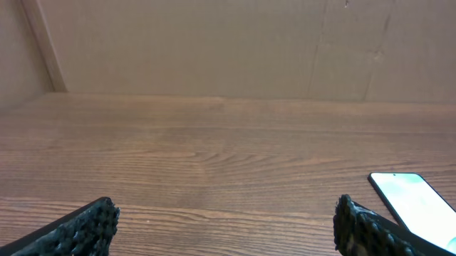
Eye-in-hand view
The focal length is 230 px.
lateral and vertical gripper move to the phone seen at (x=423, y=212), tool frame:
0.244 meters right and 0.149 meters down.
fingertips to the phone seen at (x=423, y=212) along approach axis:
0.141 meters.
